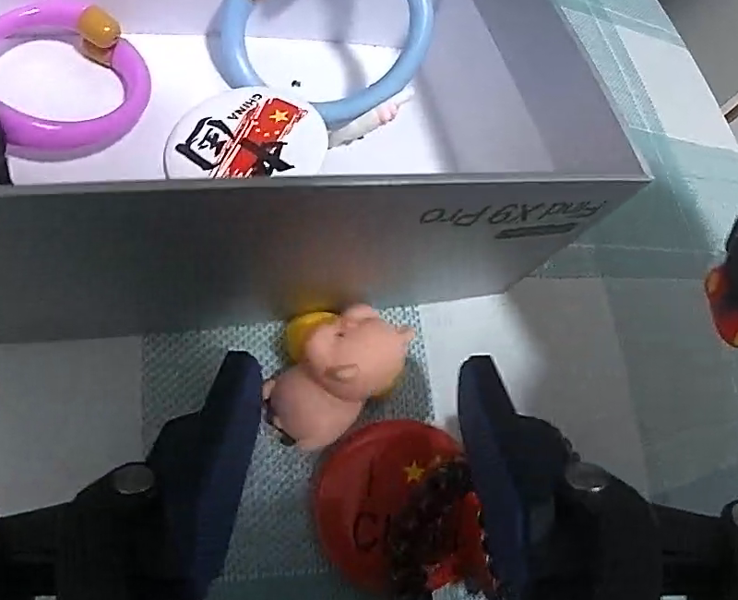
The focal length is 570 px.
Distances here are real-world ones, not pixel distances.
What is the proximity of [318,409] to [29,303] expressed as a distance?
0.063 m

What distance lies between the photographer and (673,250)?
201 millimetres

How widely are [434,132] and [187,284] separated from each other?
4.08 inches

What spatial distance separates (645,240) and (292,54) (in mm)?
144

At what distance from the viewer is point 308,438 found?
0.122 metres

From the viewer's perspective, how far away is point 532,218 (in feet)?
0.366

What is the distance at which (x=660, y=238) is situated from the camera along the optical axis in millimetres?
201

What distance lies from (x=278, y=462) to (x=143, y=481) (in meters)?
0.049

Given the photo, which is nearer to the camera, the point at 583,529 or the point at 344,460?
the point at 583,529

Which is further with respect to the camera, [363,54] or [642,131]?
[642,131]

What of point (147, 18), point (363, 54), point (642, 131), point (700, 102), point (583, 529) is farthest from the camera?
point (700, 102)

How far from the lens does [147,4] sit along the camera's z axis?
13.7 cm

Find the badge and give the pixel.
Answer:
(390, 504)

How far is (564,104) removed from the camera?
12.9 centimetres

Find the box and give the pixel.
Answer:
[136, 250]

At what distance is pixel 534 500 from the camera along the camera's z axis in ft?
0.252

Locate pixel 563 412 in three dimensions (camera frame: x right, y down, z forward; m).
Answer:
(0.056, 0.033, 0.156)

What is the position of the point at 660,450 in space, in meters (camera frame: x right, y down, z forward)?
(0.094, 0.051, 0.164)

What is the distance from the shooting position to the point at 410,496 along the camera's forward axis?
0.396ft
